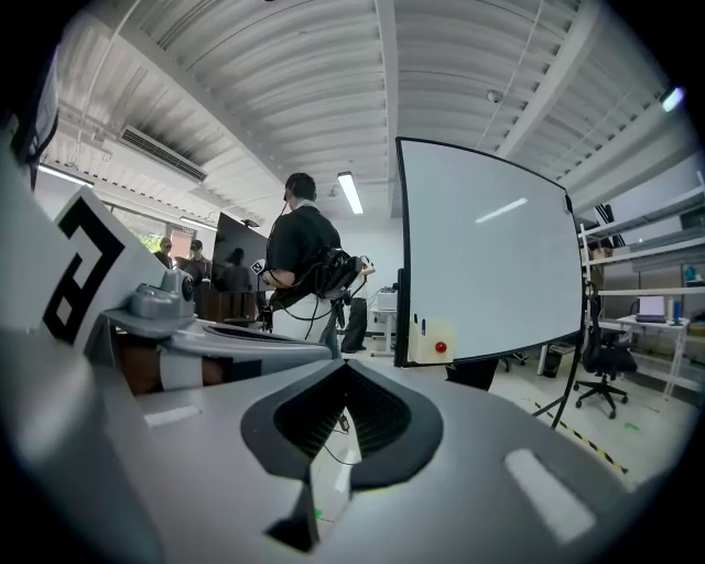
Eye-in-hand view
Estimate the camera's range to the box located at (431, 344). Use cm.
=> 41.0 centimetres
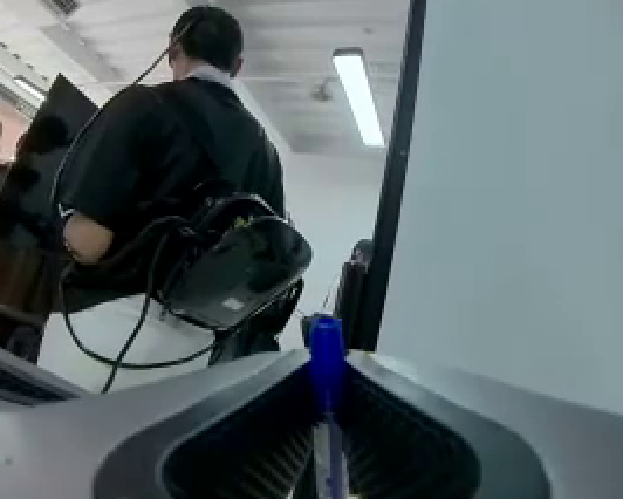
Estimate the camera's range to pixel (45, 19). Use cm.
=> 199.8 centimetres
